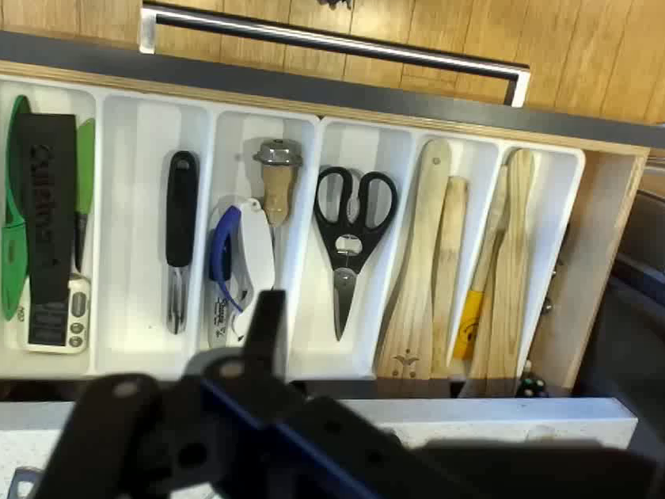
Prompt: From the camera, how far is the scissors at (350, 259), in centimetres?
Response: 60.4 cm.

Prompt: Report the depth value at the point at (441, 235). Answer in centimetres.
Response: 61.7 cm.

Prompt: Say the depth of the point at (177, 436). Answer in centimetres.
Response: 11.1 cm.

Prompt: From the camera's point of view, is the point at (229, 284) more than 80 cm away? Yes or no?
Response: No.

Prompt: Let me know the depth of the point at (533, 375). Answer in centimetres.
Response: 68.6 cm.

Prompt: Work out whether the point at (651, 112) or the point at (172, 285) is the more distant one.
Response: The point at (651, 112).

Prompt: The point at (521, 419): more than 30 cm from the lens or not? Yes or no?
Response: Yes.

